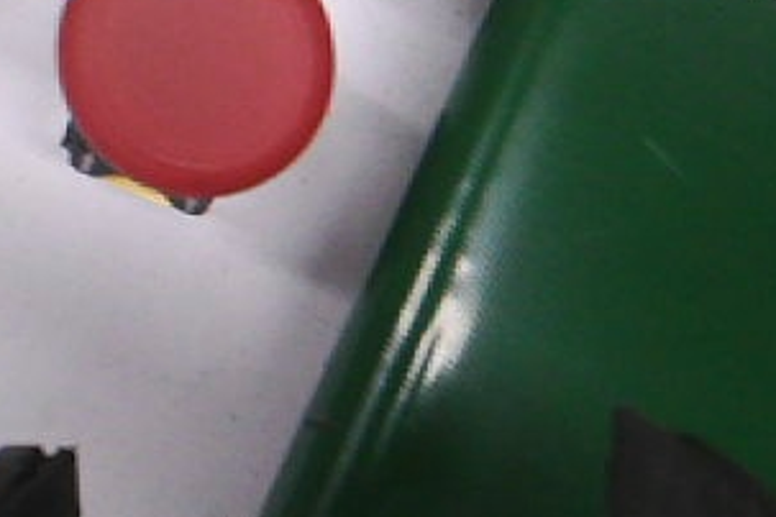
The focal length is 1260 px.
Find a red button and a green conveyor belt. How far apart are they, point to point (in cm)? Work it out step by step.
Red button: pixel (198, 57), depth ≈ 17.3 cm
Green conveyor belt: pixel (749, 395), depth ≈ 19.9 cm
Difference across the image ≈ 9.7 cm
Depth difference = 19.9 − 17.3 = 2.6 cm
Total distance = √(difference across the image² + depth difference²) = √(9.7² + 2.6²) = 10.0 cm
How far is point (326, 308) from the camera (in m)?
0.254
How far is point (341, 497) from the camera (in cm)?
18.5
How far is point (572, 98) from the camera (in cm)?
19.0
